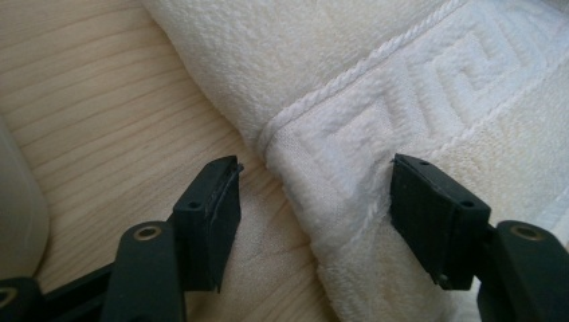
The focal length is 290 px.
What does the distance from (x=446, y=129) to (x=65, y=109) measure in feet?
0.474

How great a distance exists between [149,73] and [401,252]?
0.122m

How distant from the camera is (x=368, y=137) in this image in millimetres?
96

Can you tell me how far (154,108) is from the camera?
0.394ft

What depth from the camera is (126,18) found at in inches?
5.43

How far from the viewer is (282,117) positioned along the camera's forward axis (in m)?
0.087

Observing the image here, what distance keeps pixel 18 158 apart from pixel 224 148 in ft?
0.228

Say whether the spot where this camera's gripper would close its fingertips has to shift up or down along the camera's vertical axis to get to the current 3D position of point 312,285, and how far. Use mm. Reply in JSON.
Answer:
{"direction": "down", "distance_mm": 36}

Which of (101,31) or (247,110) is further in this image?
(101,31)

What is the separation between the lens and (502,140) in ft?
0.384

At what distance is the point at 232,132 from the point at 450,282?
9.1 cm

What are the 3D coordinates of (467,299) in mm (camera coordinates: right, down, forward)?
(55, 42, 87)

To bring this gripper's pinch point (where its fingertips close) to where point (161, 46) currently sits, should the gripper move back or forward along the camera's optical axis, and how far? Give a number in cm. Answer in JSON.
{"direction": "forward", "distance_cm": 2.1}

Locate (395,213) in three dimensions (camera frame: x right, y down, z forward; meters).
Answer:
(0.035, 0.017, 0.092)

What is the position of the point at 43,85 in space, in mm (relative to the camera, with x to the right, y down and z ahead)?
(-97, -31, 116)

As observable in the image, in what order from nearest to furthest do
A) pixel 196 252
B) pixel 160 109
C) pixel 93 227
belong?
1. pixel 196 252
2. pixel 93 227
3. pixel 160 109

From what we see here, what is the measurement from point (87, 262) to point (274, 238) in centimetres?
6.1

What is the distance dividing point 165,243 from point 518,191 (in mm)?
117

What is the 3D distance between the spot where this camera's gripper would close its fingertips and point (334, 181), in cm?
2.8

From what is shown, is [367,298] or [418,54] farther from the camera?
[418,54]

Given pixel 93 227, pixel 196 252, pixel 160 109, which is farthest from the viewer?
pixel 160 109

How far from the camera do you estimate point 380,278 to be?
85mm

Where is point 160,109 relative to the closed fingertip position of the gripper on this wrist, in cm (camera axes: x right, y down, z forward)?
(-6.1, -2.9, 0.7)

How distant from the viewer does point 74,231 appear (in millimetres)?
96

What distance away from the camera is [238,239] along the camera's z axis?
0.341ft

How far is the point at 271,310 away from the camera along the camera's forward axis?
0.316ft

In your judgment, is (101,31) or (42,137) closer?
(42,137)
